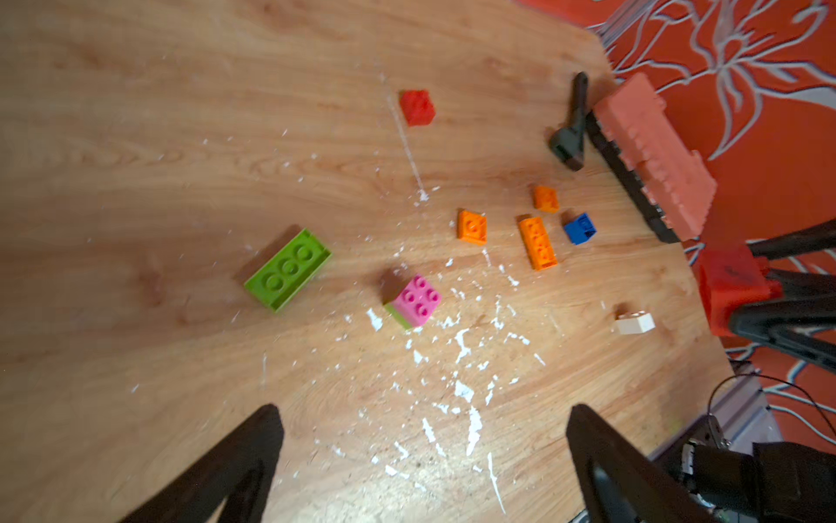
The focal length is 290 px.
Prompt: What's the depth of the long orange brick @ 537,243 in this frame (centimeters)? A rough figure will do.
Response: 38 centimeters

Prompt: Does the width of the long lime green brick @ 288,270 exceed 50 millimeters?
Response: nope

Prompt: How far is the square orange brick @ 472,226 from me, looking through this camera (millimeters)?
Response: 340 millimeters

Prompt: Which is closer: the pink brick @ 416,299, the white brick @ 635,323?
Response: the pink brick

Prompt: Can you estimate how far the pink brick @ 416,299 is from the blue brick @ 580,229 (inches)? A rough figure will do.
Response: 11 inches

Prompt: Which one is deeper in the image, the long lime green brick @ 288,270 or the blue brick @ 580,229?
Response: the blue brick

